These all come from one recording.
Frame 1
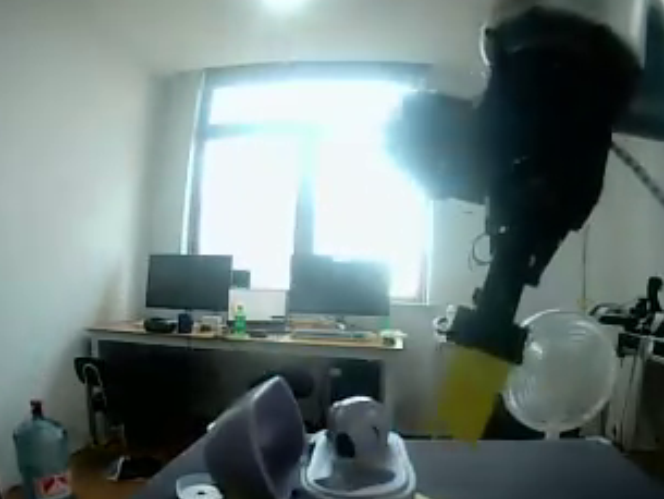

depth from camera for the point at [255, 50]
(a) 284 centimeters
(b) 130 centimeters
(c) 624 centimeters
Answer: a
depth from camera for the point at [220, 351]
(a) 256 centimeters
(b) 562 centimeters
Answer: a
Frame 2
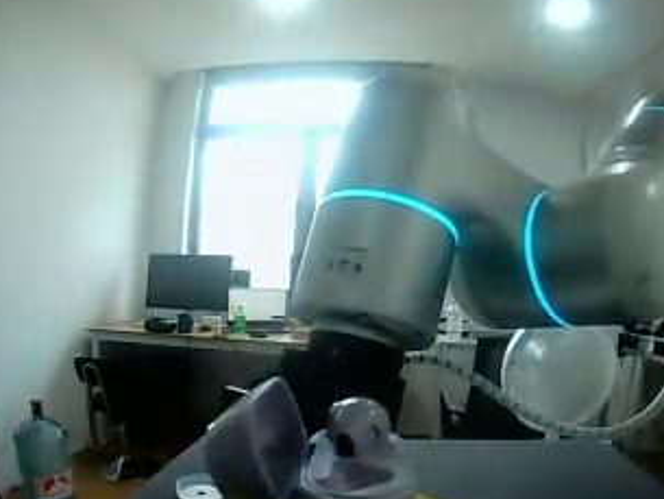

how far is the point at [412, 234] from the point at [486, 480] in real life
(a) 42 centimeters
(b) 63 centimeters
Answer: a
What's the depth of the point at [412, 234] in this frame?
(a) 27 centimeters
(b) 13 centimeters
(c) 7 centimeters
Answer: a
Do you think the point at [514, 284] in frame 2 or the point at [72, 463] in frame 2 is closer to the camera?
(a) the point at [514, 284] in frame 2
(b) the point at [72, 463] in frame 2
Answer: a
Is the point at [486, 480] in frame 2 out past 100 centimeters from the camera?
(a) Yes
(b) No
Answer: b
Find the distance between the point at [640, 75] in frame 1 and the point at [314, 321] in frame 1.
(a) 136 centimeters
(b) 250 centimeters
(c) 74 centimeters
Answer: b
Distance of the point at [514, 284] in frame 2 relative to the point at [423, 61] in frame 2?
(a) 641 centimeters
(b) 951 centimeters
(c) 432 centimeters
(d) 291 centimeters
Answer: d
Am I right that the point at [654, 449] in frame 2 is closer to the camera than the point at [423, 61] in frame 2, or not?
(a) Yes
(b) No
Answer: a
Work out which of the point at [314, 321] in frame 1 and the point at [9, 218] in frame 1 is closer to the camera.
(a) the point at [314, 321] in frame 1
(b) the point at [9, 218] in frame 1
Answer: b
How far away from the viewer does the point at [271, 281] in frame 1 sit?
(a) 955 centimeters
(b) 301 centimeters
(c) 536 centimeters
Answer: b
